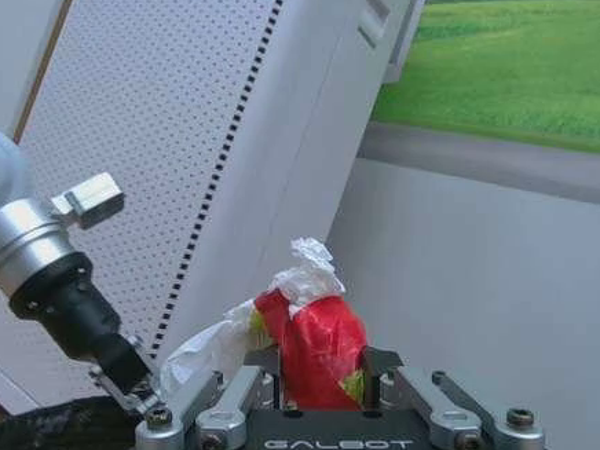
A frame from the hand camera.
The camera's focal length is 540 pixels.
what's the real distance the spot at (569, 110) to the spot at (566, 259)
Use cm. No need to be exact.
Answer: 27 centimetres
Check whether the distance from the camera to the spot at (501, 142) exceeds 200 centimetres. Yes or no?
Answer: No
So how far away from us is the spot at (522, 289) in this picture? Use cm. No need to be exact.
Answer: 94 centimetres
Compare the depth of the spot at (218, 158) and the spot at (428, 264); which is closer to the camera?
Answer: The spot at (218, 158)
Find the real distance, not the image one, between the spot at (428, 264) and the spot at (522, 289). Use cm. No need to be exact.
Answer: 18 centimetres
